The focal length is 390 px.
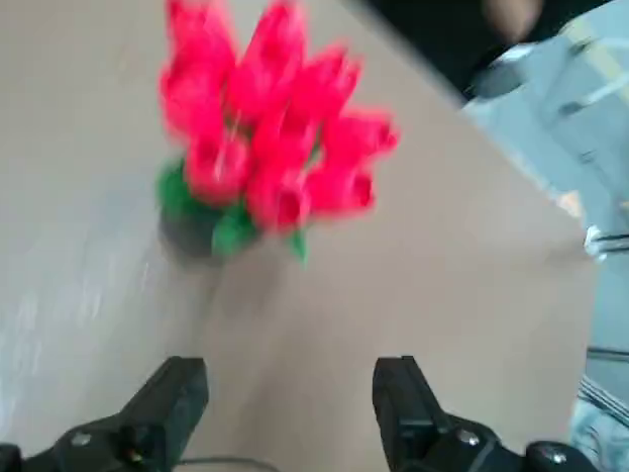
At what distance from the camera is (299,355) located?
0.521 m

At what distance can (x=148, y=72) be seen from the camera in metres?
0.499

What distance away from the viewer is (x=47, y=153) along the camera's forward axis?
1.434 ft

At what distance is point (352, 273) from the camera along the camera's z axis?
576 mm

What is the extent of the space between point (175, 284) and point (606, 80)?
3256 mm

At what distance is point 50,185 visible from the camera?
43.3 centimetres

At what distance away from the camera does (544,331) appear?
734mm

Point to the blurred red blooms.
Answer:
[277, 136]

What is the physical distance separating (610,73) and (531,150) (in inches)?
47.00

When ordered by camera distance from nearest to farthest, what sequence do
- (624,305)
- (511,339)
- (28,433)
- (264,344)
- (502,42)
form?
1. (28,433)
2. (264,344)
3. (511,339)
4. (502,42)
5. (624,305)

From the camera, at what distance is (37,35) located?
1.483 ft

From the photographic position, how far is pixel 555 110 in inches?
93.16

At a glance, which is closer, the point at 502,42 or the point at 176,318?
the point at 176,318

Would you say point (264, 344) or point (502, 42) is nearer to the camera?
point (264, 344)

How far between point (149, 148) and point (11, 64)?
162 mm

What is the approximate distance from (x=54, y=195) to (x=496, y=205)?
2.295 ft

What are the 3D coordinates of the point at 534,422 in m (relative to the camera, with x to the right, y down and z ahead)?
(0.394, 0.335, 0.683)

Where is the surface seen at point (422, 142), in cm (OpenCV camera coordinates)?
(18.8, -16.3, 67.9)
